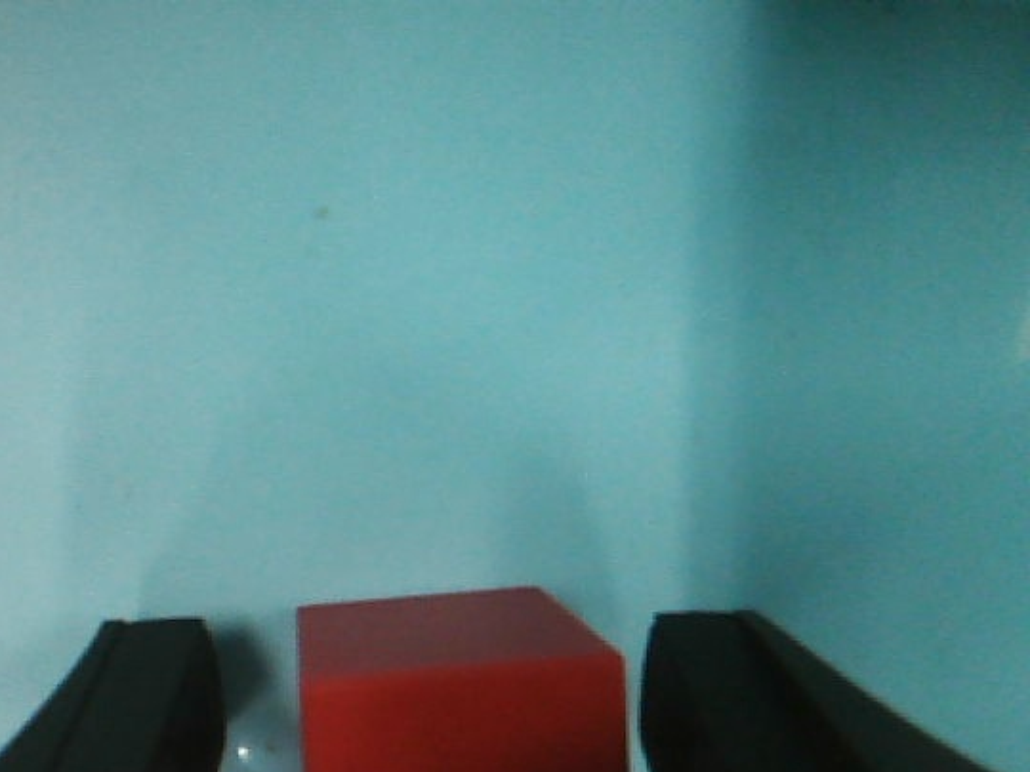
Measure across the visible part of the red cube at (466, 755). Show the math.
Actual size ≈ 3.8 cm
Endpoints: (304, 763), (626, 748)
Apparent size = √((626 - 304)² + (763 - 748)²) = 322 px
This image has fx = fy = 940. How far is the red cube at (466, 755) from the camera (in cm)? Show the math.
Depth = focal length × actual size / apparent size = 940 × 3.8 / 322 = 11.1 cm
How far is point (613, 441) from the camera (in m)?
0.15
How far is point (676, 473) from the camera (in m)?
0.15
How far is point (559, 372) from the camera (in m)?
0.15
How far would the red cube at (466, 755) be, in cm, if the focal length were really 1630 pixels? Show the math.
Depth = focal length × actual size / apparent size = 1630 × 3.8 / 322 = 19.2 cm
